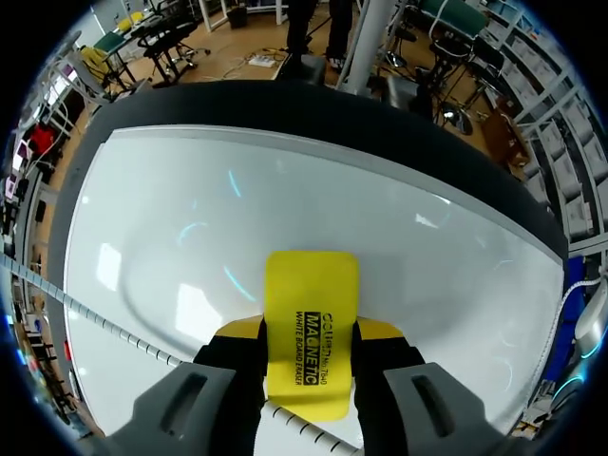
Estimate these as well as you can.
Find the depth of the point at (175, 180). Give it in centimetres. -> Estimated at 13.7 centimetres.
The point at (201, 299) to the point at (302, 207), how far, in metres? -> 0.096 metres or so.
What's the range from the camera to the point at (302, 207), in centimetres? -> Around 13.5 centimetres.
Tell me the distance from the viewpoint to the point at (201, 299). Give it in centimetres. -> Estimated at 12.0 centimetres.
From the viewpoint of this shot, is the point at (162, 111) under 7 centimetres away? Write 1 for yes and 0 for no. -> 0
